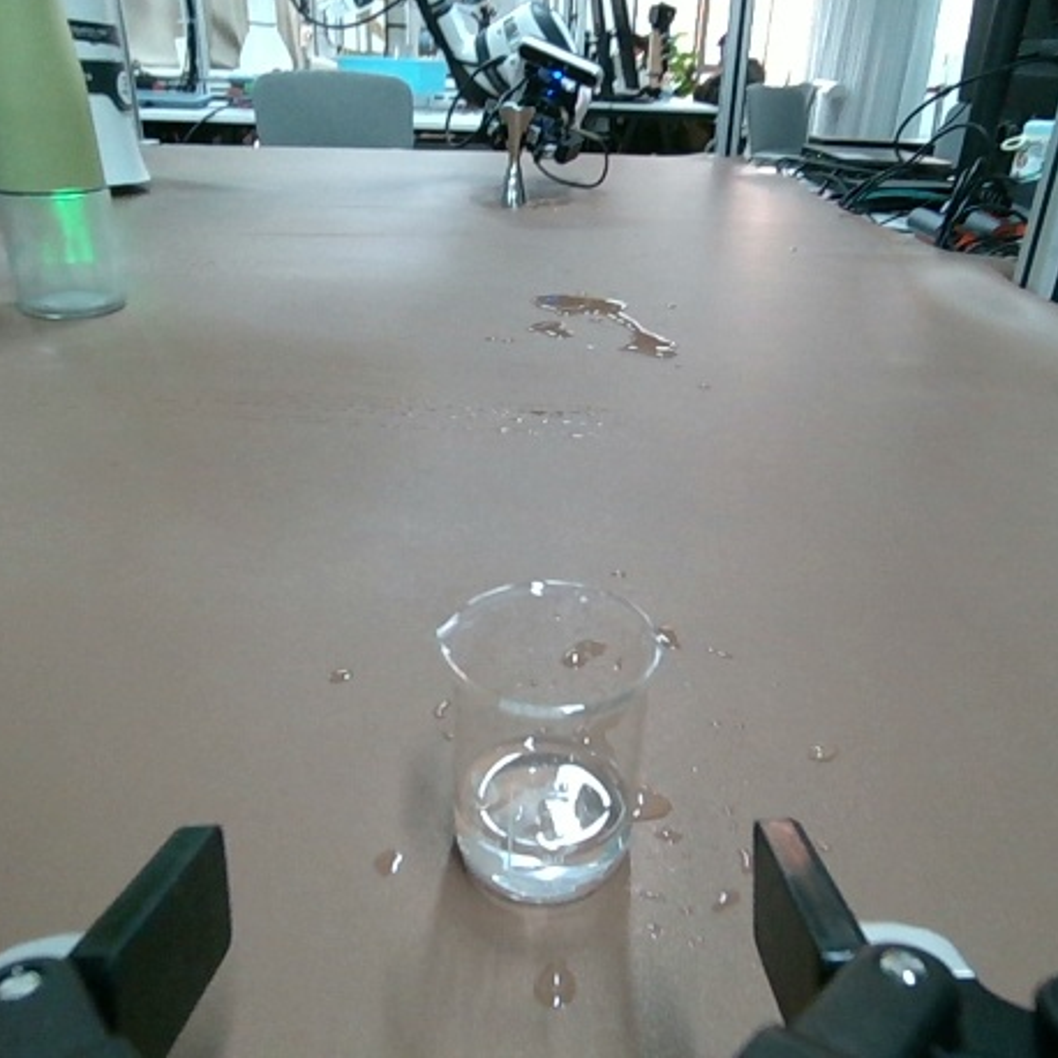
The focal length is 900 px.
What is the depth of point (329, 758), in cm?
25.4
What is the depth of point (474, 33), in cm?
113.9
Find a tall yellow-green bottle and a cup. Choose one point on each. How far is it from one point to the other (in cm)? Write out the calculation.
Tall yellow-green bottle: at (31, 105), depth ~ 56.1 cm
Cup: at (555, 659), depth ~ 29.5 cm
Difference across the image ~ 45.0 cm
Depth difference = 56.1 - 29.5 = 26.6 cm
Distance = sqrt(difference across the image**2 + depth difference**2) = sqrt(45.0**2 + 26.6**2) = 52.3 cm
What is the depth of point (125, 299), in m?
0.68
